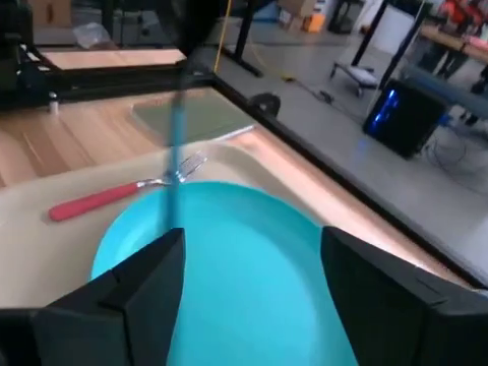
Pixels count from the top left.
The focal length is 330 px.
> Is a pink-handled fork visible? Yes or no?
Yes
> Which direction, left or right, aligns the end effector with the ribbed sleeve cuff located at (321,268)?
Ribbed sleeve cuff not visible
